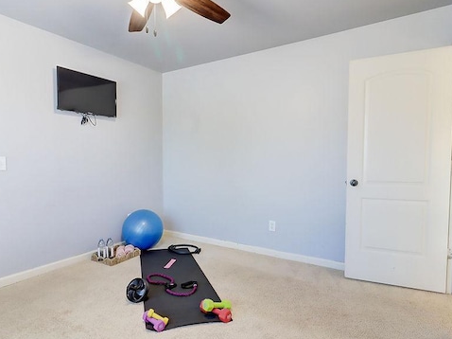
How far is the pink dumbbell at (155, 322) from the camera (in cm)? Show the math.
Edges: (143, 314), (165, 327)
True span ≈ 17.5 cm
Apparent span = √((165 − 143)² + (327 − 314)²) = 26 px
Focal length ≈ 290 px
Depth = focal length × true span ÷ apparent span = 290 × 17.5 ÷ 26 = 195.2 cm
